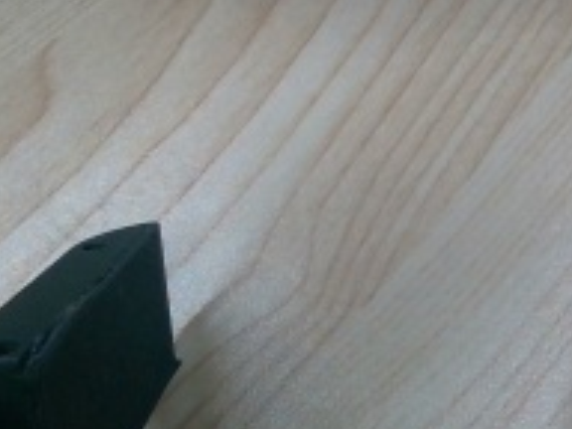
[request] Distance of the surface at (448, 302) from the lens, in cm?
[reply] 10 cm.
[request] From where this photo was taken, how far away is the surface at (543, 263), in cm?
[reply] It's roughly 10 cm from the lens.
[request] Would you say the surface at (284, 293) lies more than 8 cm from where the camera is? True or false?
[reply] True
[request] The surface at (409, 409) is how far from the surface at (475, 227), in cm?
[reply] I get 3 cm.
